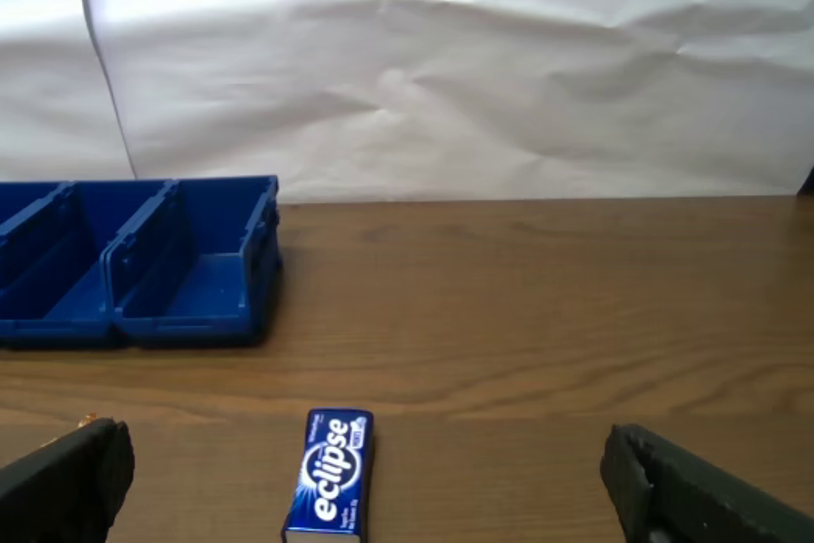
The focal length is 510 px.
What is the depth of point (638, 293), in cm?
43.8
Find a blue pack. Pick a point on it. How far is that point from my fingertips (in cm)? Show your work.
Where the fingertips would meet: pixel (374, 425), depth: about 9.9 cm
Blue pack: pixel (329, 511), depth: about 24.7 cm
Forward = object depth - fingertip depth = 24.7 - 9.9 = 14.8 cm
Right of the fingertips: about -2.1 cm
Down from the fingertips: about 8.8 cm
Straight-line distance = sqrt(forward^2 + right^2 + down^2) = sqrt(14.8^2 + (-2.1)^2 + 8.8^2) = 17.3 cm
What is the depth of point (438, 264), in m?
0.488
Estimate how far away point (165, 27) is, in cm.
50.8
